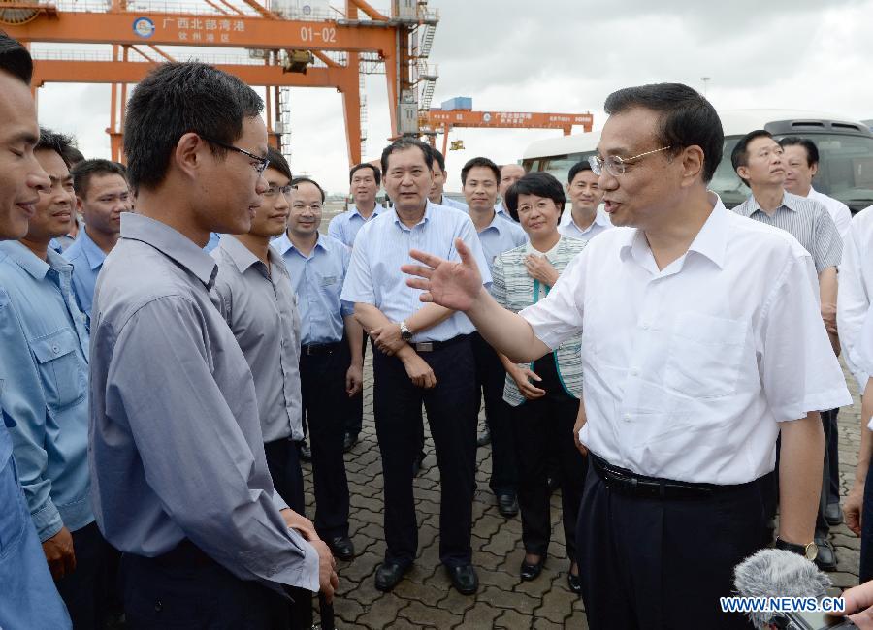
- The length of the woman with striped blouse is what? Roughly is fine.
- approximately 5 feet
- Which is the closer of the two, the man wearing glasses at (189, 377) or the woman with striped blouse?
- the man wearing glasses
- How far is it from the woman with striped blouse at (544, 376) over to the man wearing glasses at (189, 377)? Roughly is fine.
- approximately 5 feet
